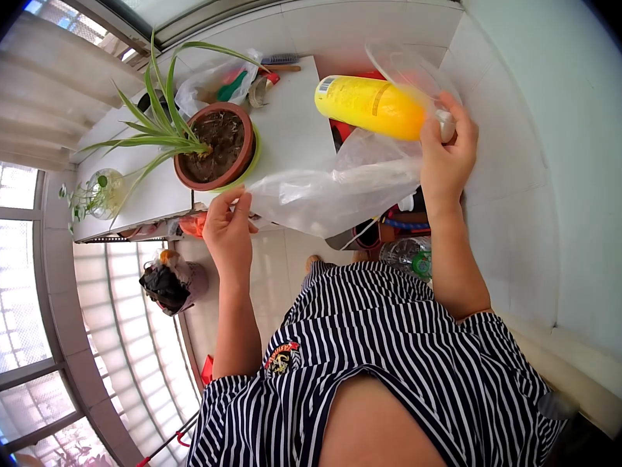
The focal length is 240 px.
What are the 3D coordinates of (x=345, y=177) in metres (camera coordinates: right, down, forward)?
(0.042, -0.070, 0.289)

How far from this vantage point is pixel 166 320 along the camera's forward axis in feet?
4.28

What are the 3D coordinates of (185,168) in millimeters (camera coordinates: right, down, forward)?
(-281, -150, 470)

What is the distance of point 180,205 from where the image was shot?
1.917ft

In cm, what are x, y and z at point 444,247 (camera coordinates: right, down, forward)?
(17.6, 1.7, 28.0)

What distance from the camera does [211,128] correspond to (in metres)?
0.47

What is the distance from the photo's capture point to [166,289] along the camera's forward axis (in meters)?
1.13

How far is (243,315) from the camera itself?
0.32 m

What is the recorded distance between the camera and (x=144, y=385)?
961 millimetres

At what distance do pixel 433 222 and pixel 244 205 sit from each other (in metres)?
0.26

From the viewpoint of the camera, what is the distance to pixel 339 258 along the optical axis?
1.30 meters

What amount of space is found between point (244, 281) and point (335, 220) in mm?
164

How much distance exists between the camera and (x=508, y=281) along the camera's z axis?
444 millimetres

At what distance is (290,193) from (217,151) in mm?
267

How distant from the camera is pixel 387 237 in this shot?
706 millimetres

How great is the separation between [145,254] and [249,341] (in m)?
1.27
